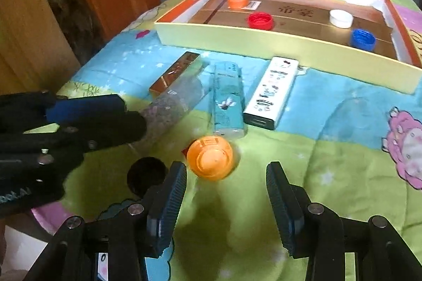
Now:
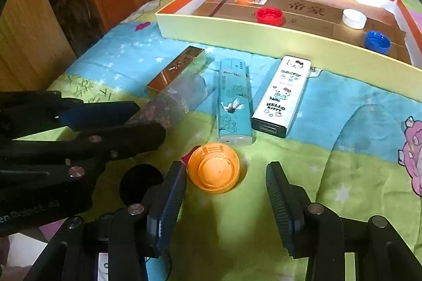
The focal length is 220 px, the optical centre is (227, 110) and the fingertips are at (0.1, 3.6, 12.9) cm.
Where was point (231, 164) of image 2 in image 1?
[226, 154]
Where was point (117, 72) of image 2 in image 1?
[120, 77]
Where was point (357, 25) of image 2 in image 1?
[343, 24]
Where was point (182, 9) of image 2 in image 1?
[179, 17]
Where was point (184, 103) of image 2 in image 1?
[183, 102]
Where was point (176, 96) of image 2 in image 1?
[175, 97]
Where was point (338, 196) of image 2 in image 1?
[323, 180]
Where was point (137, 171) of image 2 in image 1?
[142, 163]
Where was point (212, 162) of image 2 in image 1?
[208, 152]
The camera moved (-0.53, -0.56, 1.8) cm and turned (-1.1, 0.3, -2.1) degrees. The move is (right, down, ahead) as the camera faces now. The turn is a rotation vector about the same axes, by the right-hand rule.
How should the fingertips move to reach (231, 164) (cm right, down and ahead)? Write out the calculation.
In image 1: (226, 154)
Lens distortion: too large to triangulate
Estimated depth ≈ 12.4 cm
Right of the camera ≈ 0.2 cm
Down from the camera ≈ 3.2 cm
From the fingertips = (right, down, depth) − fingertips = (0.2, 3.2, 12.4) − (0.1, 3.6, 12.9) = (0.1, -0.4, -0.5) cm
If I closed now, would that point be between the fingertips? yes
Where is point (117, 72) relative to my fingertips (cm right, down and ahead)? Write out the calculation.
In image 1: (120, 77)
Lens distortion: too large to triangulate
Estimated depth ≈ 20.8 cm
Right of the camera ≈ -11.6 cm
Down from the camera ≈ -4.0 cm
From the fingertips = (right, down, depth) − fingertips = (-11.6, -4.0, 20.8) − (0.1, 3.6, 12.9) = (-11.7, -7.6, 7.9) cm
If I closed now, would that point be between the fingertips? no
